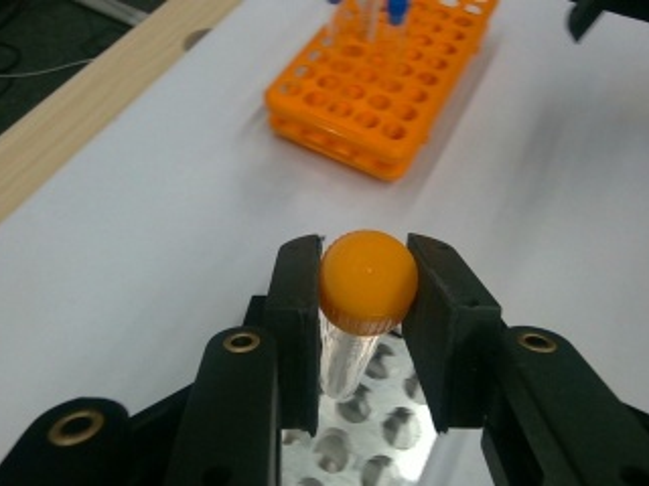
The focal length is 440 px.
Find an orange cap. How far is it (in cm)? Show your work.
Position in the image: (368, 270)
Edge pixels: (369, 231), (369, 335)
Apparent size = 335 − 231 = 104 px
Physical size ≈ 2.1 cm
Depth = focal length × physical size ÷ apparent size = 440 × 2.1 ÷ 104 = 8.9 cm
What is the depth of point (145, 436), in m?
0.062
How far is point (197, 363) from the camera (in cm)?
28.7
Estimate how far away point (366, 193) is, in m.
0.358
